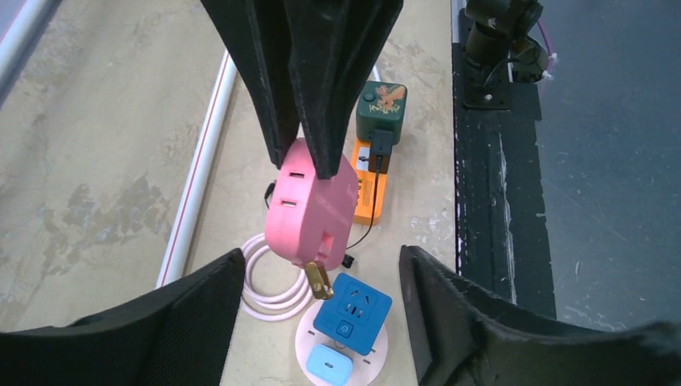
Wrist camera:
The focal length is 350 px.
If the image were displayed upside down on a monitor, which of the blue socket at (353, 314) or the pink plug at (309, 205) would a viewer see further up the screen? Return JSON.
Answer: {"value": "the blue socket"}
If a scanner read this picture from top to bottom, which of the pink plug at (309, 205) or the blue socket at (353, 314) would get scanned last? Return JSON.
Answer: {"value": "the blue socket"}
